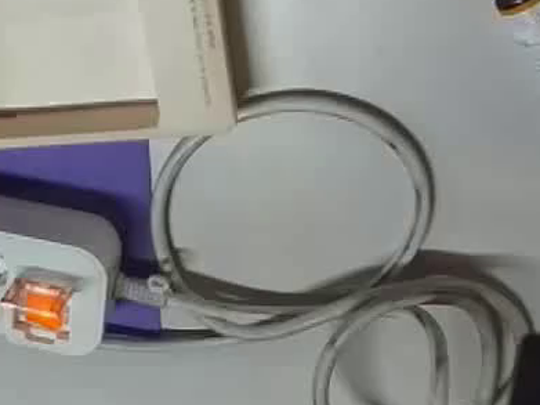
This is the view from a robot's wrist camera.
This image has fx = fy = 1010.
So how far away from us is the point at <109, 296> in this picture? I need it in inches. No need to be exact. 22 in
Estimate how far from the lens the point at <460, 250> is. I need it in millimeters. 545 mm
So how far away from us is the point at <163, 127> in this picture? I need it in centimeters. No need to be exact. 49 cm
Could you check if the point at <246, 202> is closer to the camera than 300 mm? no
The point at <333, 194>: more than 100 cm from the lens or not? no
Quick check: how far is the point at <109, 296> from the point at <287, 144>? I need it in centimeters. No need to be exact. 13 cm
